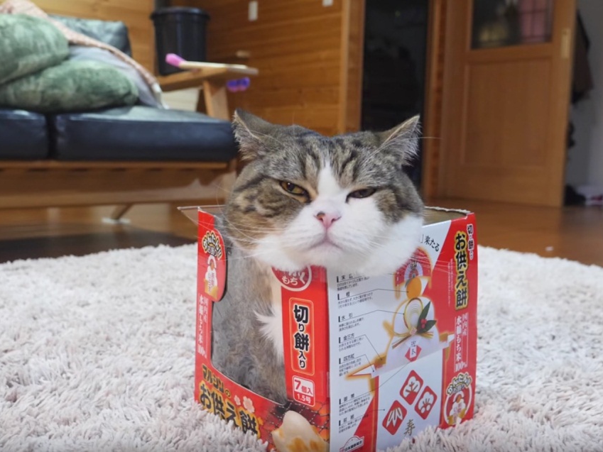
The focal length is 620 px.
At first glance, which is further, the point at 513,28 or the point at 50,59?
the point at 513,28

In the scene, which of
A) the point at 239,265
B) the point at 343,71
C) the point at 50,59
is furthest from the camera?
the point at 343,71

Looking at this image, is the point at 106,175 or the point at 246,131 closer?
the point at 246,131

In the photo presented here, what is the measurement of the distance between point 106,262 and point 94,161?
378mm

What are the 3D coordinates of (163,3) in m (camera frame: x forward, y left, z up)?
(4.76, 1.05, 1.70)

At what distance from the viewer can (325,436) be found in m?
0.63

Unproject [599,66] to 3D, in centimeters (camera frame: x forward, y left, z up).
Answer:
(463, -225, 121)

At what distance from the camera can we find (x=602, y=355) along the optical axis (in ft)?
3.51

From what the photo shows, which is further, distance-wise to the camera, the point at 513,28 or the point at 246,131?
the point at 513,28

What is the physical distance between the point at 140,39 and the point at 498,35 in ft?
7.83

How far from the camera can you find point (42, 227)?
2.64 meters

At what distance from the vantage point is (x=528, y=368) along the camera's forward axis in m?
1.00

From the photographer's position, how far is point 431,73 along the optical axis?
14.5 ft

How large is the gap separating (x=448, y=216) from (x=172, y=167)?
4.93 feet

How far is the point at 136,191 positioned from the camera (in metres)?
2.16

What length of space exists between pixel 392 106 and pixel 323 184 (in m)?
4.16

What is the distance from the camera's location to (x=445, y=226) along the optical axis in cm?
72

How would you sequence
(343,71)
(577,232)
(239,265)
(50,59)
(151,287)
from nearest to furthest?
(239,265), (151,287), (50,59), (577,232), (343,71)

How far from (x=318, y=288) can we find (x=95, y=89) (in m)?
1.57

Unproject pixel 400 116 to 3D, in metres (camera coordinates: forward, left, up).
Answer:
(4.72, -0.76, 0.84)

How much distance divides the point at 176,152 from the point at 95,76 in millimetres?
342

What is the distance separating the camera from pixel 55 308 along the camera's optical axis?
50.9 inches

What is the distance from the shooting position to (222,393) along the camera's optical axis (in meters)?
0.77
